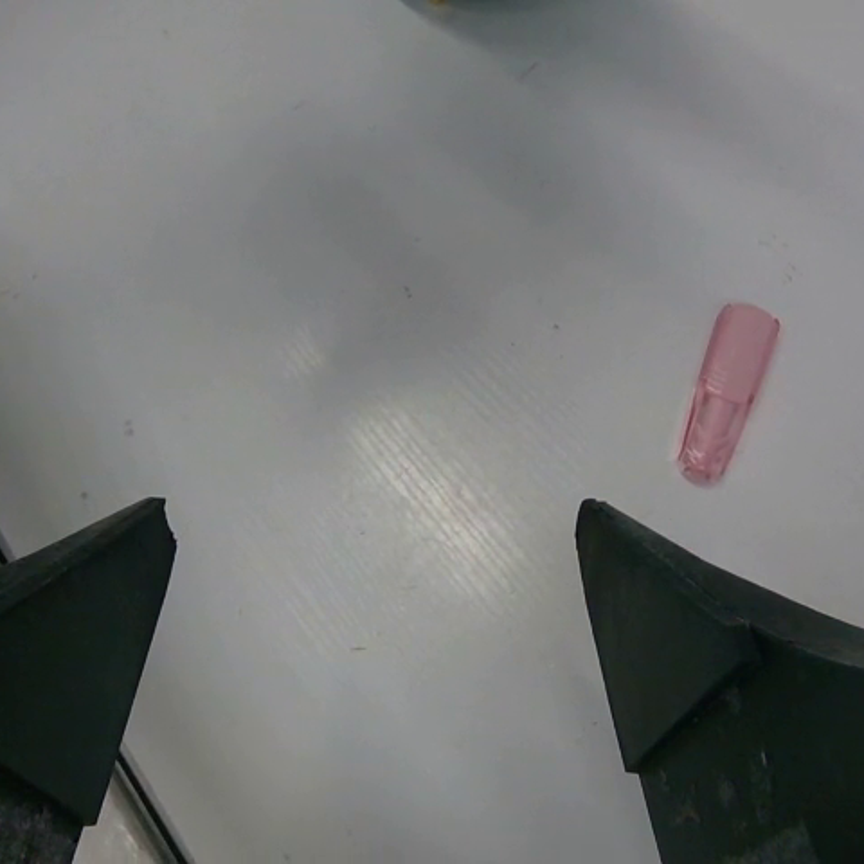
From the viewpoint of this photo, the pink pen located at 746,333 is 32 cm away.
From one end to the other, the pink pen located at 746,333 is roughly 9 cm.
